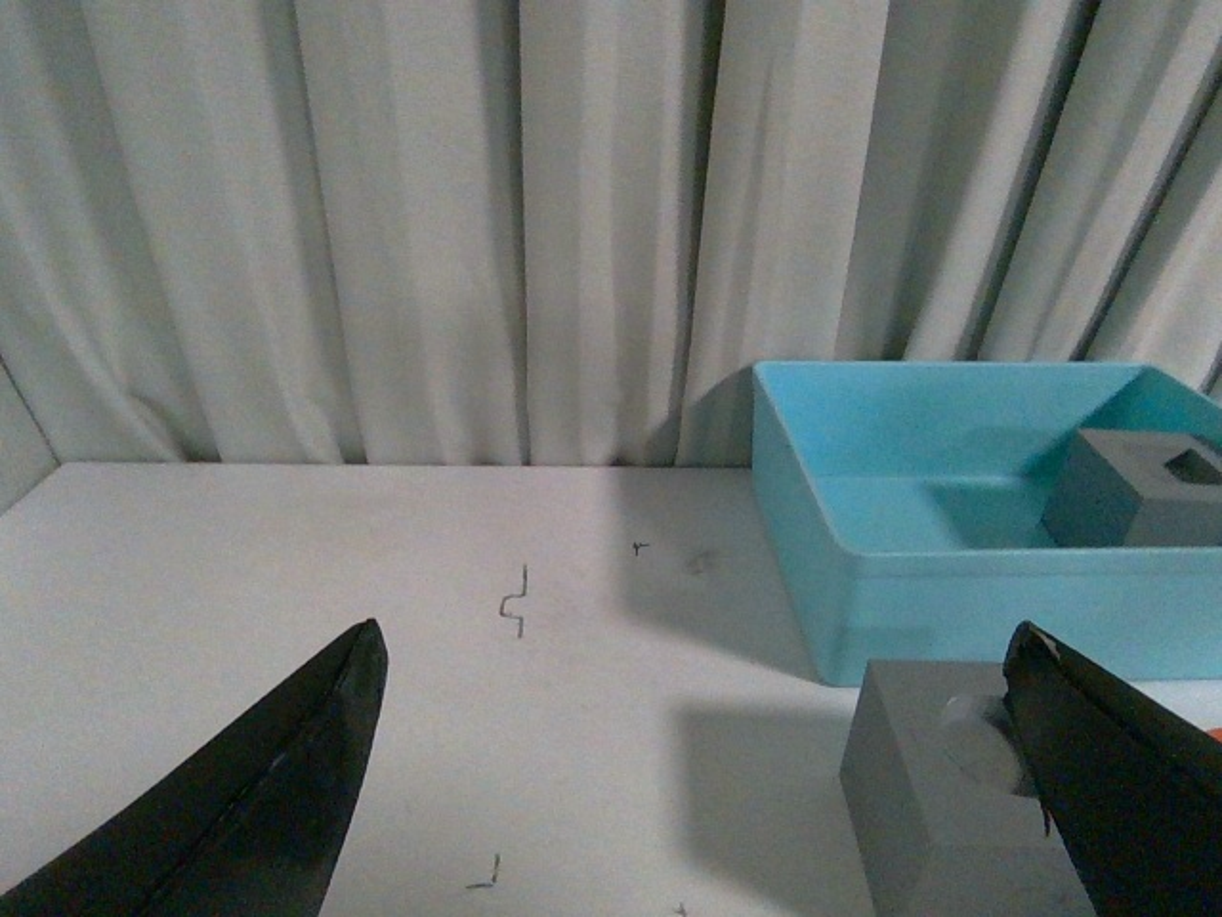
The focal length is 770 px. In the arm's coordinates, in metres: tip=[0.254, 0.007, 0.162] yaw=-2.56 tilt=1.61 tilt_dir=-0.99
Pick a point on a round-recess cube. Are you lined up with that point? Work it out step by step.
Round-recess cube: pixel (948, 801)
Going straight down, the gripper lands: below the picture
Gap right in the picture ≈ 0.122 m
Gap up in the picture ≈ 0.110 m
Picture right, in the arm's axes = (cos(yaw), sin(yaw)) = (cos(-2.56), sin(-2.56)) = (-0.836, -0.549)
Picture up, in the arm's axes = (-sin(yaw), cos(yaw)) = (0.549, -0.836)
Move = gap right × picture right + gap up × picture up = 0.122 × (-0.836, -0.549) + 0.110 × (0.549, -0.836) = (-0.042, -0.159) m
New position = tip + move = (0.254, 0.007) + (-0.042, -0.159) = (0.212, -0.152) m
Distance to move = √((-0.042)² + (-0.159)²) = 0.164 m
Lined up (within 0.02 m)? 0.164 ≥ 0.02, so no
